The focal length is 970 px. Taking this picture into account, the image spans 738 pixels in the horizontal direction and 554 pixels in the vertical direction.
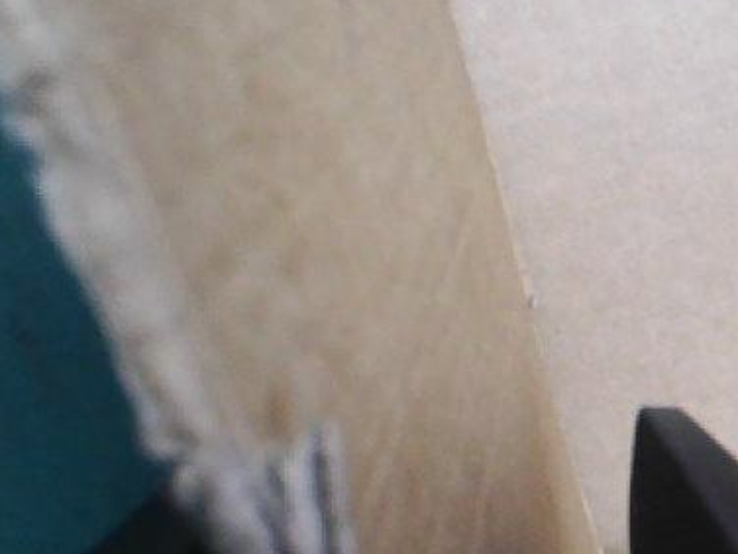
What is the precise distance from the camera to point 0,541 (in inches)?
6.79

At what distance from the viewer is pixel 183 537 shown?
0.090m

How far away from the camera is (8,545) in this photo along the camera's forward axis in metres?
0.173

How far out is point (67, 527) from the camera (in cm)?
17.2

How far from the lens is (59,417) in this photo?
165 millimetres

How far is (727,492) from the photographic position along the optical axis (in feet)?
0.307
